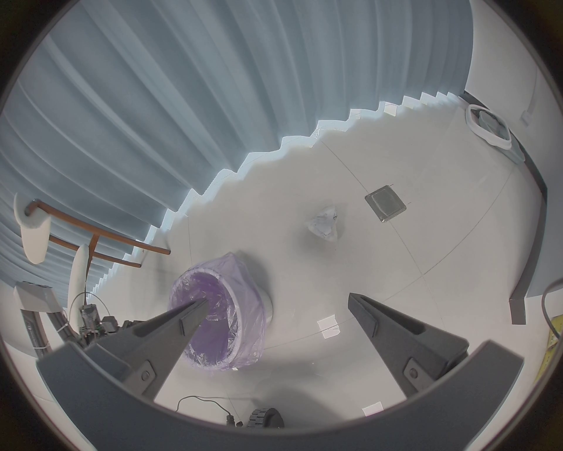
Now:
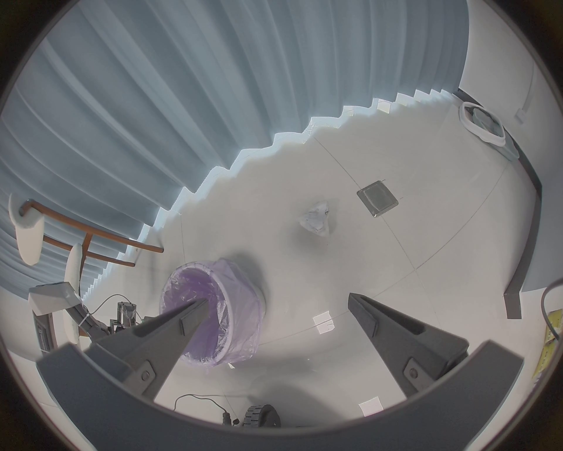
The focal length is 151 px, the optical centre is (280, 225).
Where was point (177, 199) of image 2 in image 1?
[184, 201]
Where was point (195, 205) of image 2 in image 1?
[202, 208]
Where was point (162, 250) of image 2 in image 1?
[169, 252]
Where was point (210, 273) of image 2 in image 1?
[219, 277]
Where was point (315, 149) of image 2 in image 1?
[323, 153]
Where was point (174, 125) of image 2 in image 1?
[182, 128]
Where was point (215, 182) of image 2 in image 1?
[222, 184]
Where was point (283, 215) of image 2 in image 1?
[291, 219]
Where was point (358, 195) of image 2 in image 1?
[366, 200]
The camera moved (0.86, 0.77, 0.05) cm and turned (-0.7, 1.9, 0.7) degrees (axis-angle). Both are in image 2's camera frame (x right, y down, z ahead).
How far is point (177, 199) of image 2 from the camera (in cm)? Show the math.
Same point in image 1: (184, 201)
Lens distortion: too large to triangulate
Estimated depth ~ 75.0 cm
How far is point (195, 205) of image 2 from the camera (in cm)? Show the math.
Same point in image 1: (202, 208)
Lens distortion: too large to triangulate
Estimated depth ~ 71.4 cm
